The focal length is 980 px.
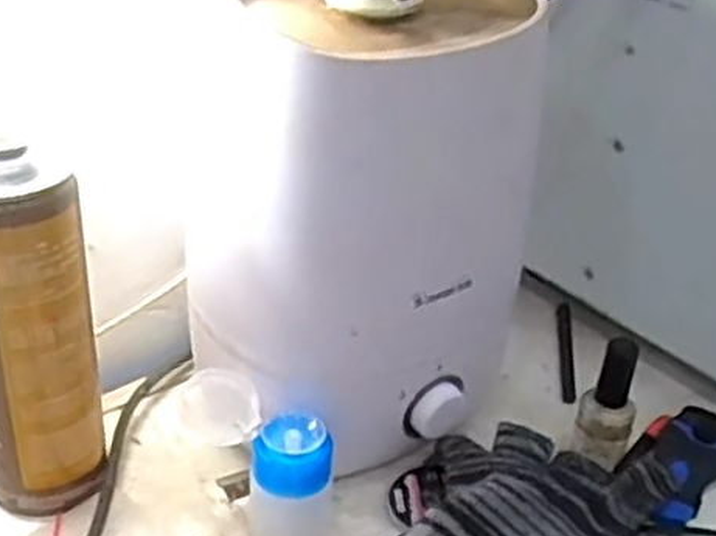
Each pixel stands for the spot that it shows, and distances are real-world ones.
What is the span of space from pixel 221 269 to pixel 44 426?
0.401 feet

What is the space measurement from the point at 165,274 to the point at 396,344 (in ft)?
0.579

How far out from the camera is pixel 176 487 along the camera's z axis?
552 millimetres

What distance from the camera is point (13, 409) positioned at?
48.2 cm

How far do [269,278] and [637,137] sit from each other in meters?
0.272

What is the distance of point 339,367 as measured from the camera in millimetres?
501

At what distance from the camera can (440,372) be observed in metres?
0.536

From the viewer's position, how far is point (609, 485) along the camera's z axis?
1.723 ft

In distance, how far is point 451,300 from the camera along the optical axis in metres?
0.519

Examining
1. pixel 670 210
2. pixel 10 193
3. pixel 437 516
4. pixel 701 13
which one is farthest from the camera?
pixel 670 210

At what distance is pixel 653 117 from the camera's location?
0.607 metres

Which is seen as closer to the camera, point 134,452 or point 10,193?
point 10,193

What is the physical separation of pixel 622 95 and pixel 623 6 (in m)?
0.053

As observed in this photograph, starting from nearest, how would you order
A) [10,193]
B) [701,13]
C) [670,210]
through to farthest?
[10,193] → [701,13] → [670,210]

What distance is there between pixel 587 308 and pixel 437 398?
0.197 m

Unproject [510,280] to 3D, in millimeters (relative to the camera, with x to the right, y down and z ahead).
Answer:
(86, 7, 559)

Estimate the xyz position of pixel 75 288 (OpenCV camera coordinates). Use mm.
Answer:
(-137, 10, 471)

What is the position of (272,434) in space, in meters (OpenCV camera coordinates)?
(-0.043, 0.083, 0.488)

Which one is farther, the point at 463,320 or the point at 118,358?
the point at 118,358

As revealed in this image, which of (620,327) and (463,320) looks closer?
(463,320)

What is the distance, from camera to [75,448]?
51.5 cm

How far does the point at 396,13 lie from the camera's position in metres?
0.476

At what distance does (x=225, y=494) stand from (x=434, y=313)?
15.8 cm
